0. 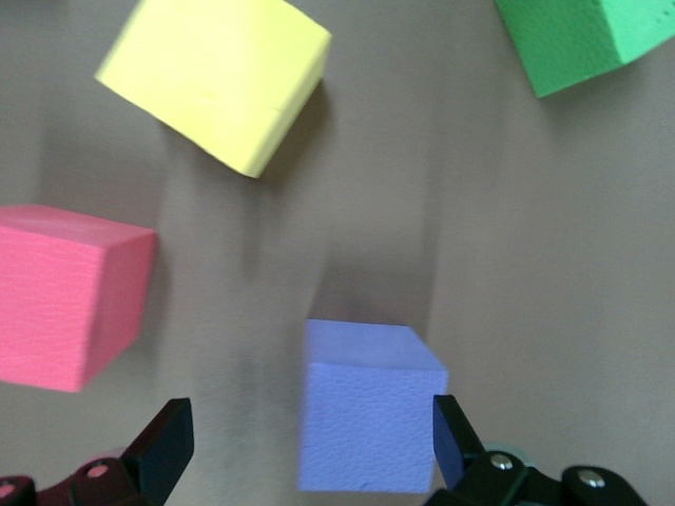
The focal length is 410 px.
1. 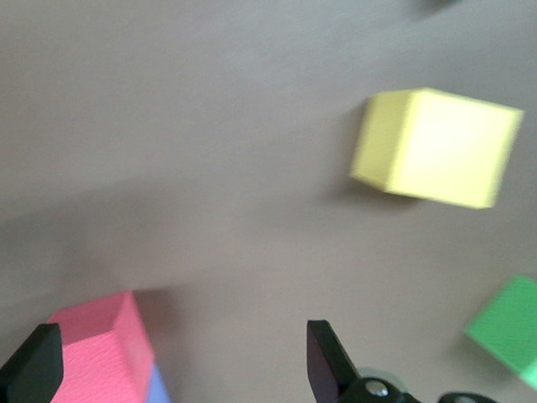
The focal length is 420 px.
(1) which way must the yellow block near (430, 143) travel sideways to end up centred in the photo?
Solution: left
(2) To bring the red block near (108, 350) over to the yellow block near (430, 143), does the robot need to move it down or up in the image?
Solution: up
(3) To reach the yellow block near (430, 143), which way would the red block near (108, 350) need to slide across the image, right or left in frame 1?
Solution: right
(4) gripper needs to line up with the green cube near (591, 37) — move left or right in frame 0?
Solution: right
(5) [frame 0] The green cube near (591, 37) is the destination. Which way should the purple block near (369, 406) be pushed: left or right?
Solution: right
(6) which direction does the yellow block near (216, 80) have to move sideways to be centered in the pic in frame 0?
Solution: right
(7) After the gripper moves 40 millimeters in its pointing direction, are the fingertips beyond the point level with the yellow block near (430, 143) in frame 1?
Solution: no
